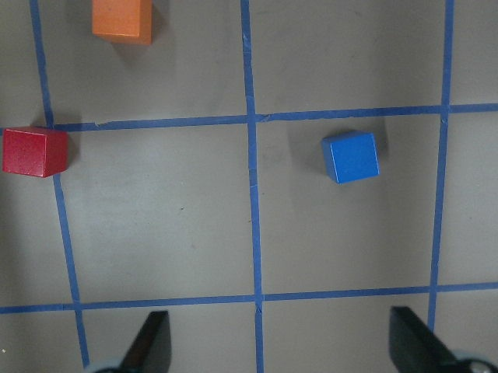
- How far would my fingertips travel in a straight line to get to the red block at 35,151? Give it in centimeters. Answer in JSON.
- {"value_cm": 35.9}
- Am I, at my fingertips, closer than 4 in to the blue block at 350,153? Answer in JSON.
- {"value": false}
